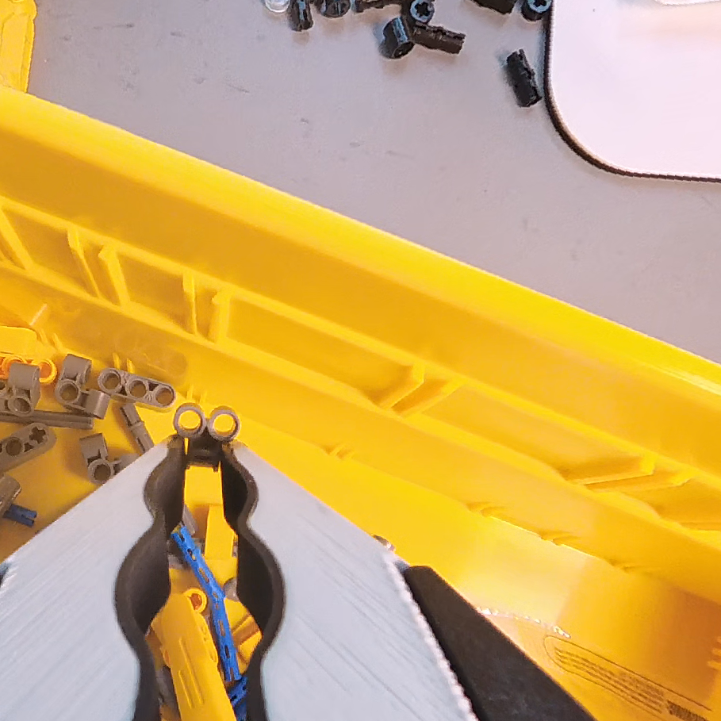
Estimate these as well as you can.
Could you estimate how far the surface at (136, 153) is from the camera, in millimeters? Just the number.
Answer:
99
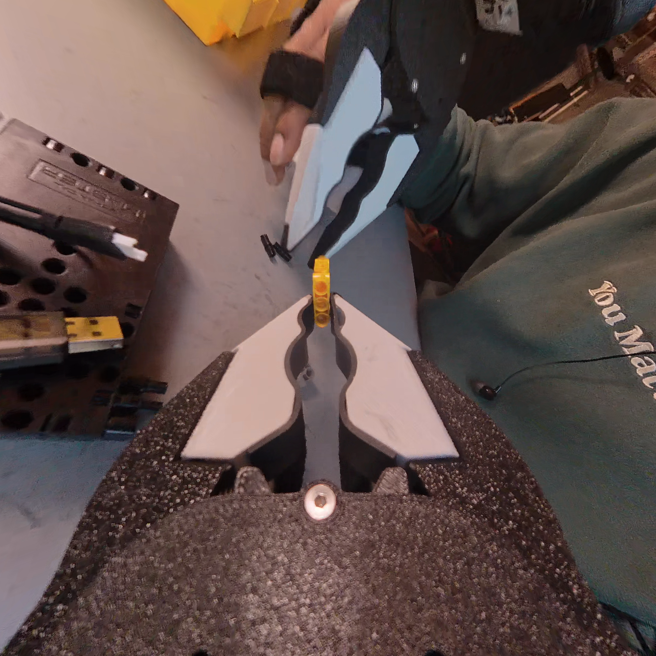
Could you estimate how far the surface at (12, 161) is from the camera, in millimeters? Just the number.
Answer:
95
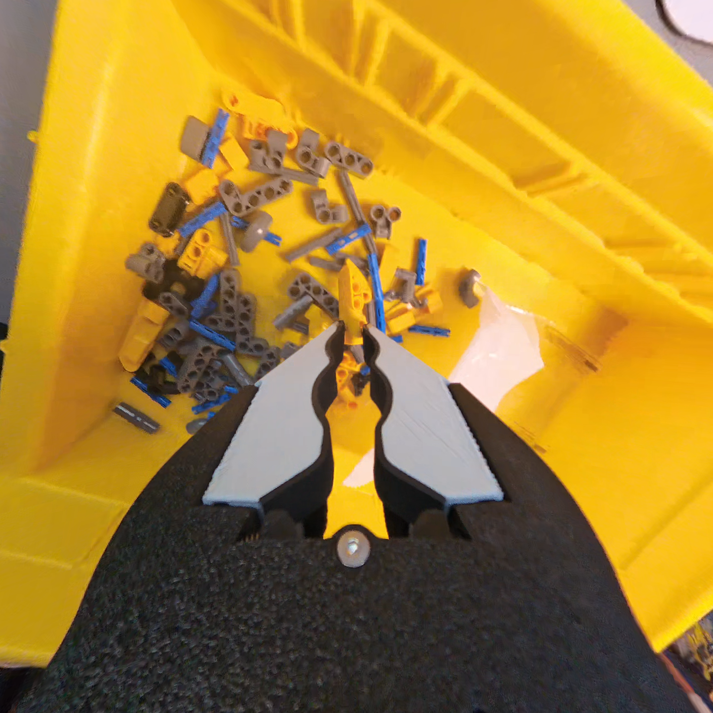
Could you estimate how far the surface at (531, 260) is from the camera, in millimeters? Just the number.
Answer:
164
